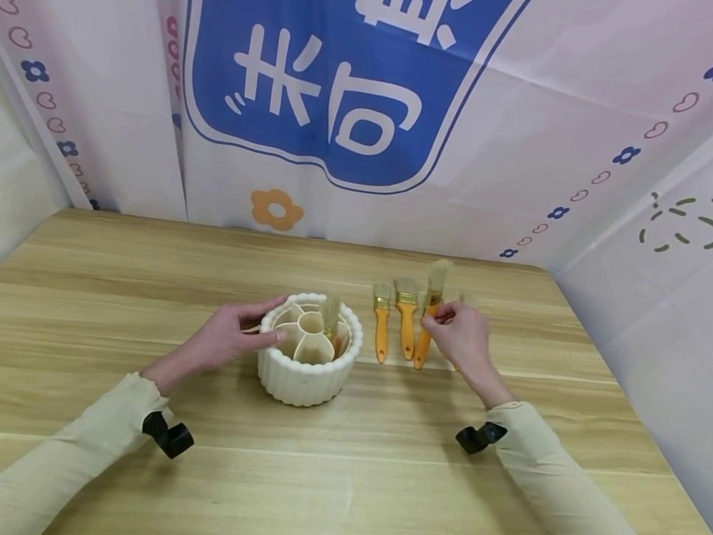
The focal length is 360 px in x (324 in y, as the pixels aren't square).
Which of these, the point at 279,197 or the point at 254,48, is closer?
the point at 254,48

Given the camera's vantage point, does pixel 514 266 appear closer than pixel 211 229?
No

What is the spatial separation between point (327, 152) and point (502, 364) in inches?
18.57

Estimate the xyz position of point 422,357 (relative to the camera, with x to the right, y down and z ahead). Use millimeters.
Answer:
(101, 155, 564)

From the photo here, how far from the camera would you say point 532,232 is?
72.3cm

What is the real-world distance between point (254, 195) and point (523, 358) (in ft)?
1.843

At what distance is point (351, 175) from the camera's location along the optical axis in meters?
0.591

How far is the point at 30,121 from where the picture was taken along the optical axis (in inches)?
20.13

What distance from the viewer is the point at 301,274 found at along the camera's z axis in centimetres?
63.1

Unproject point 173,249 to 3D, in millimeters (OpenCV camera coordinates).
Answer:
(-325, -35, 612)

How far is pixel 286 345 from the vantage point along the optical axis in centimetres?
41.6

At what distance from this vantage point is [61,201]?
625mm

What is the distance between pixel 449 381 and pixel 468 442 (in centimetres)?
11.6

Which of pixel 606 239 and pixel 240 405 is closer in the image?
pixel 240 405

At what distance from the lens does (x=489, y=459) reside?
1.542ft

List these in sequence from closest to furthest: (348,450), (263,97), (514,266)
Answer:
(348,450), (263,97), (514,266)

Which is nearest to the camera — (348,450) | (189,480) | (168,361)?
(168,361)

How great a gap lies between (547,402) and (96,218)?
2.758 ft

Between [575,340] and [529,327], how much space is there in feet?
0.267

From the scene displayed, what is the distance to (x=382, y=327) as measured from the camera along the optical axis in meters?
0.591

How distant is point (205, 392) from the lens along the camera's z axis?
1.463 ft

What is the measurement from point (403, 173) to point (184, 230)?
42.0 centimetres

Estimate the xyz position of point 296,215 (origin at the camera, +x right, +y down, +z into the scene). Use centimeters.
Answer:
(-11.5, -11.1, 67.3)
